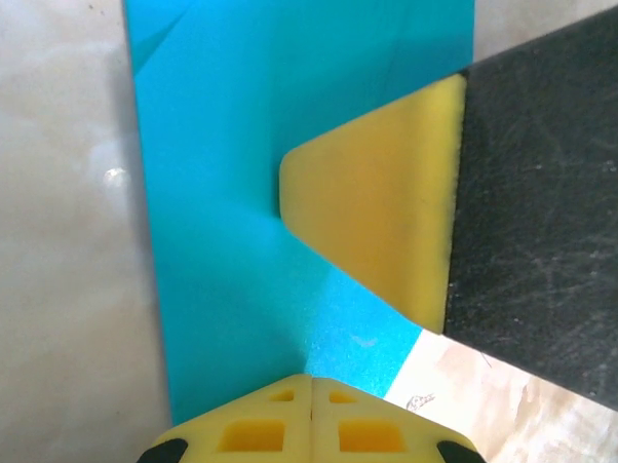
What left-right shift would put the TCP in line with the cyan-blue paper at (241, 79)? I need it in inches.
left 0.5 inches

tell me up or down in the wrist image to point at the cyan-blue paper
up

For this image, determine the depth of the cyan-blue paper. I need it in inches.
2.9 inches

